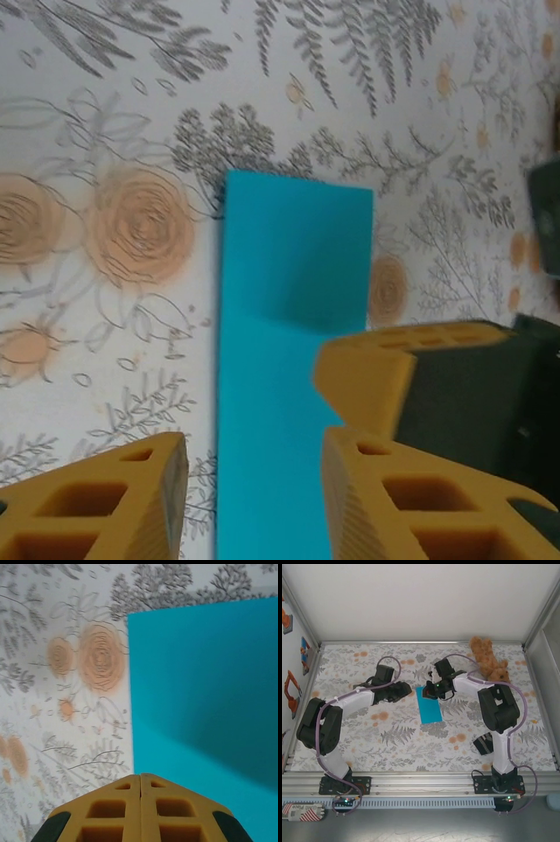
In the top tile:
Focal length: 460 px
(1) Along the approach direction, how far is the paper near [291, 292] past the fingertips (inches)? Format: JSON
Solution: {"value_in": 4.3}
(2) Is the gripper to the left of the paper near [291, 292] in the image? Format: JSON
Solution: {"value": true}
